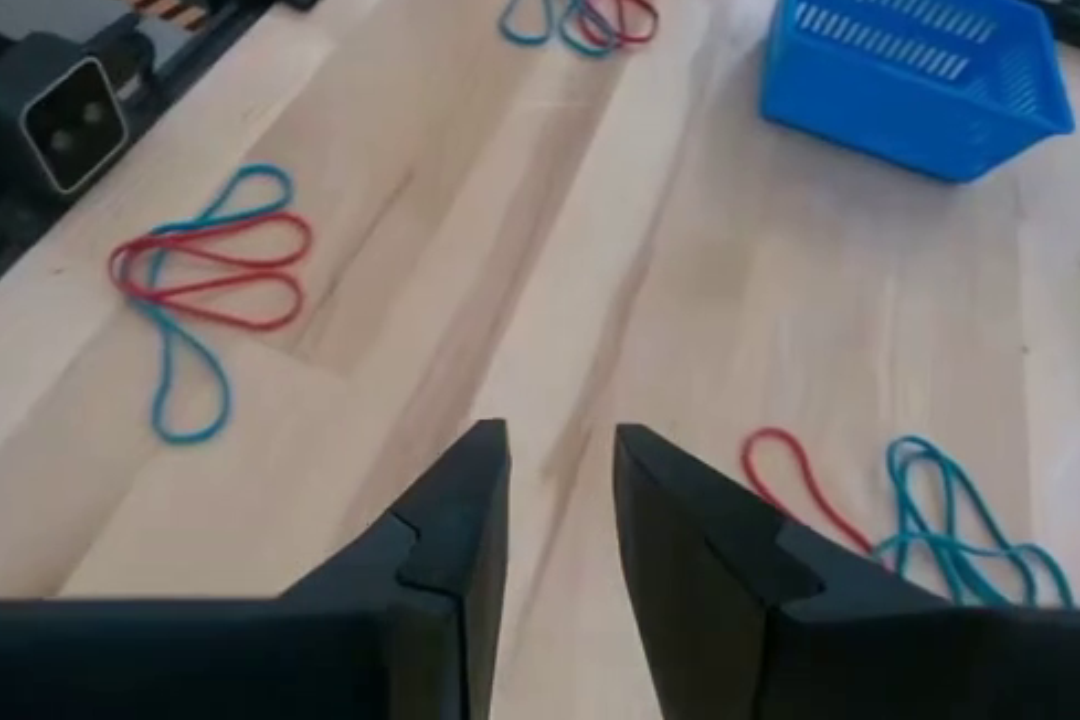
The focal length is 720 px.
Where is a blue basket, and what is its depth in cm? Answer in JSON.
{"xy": [897, 34], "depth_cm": 43.4}
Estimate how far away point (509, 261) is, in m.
0.318
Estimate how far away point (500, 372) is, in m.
0.289
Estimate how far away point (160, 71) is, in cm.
34.0
